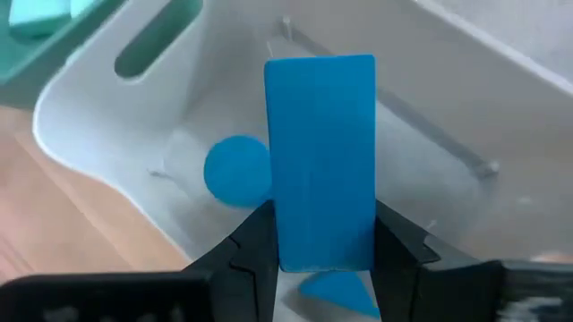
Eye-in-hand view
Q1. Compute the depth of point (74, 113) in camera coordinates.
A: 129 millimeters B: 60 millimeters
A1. A

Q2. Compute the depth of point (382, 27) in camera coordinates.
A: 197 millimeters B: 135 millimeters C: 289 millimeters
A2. B

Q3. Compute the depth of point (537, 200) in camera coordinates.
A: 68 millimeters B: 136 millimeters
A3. B

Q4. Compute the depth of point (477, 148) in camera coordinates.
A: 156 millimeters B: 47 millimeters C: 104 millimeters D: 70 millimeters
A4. A

